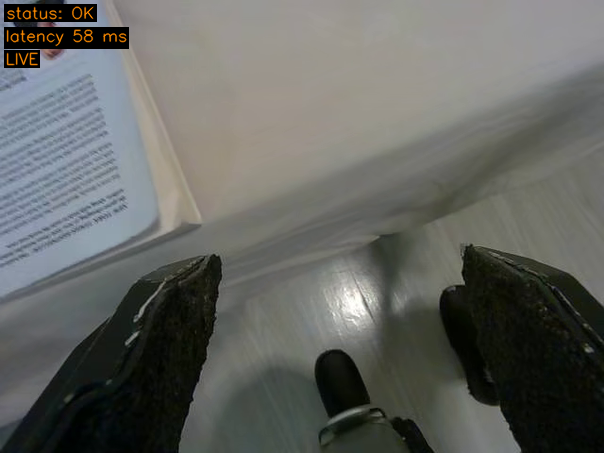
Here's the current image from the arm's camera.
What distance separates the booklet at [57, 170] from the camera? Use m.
I'd estimate 0.183 m.
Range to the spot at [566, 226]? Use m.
The camera is 0.657 m from the spot at [566, 226].
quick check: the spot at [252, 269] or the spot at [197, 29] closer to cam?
It looks like the spot at [197, 29] is nearer.
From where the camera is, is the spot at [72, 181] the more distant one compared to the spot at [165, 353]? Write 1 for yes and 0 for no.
1
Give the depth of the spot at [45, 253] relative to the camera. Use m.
It's roughly 0.181 m from the lens.
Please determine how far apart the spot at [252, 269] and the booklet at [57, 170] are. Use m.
About 0.154 m.
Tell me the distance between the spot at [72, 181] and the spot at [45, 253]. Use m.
Approximately 0.036 m.
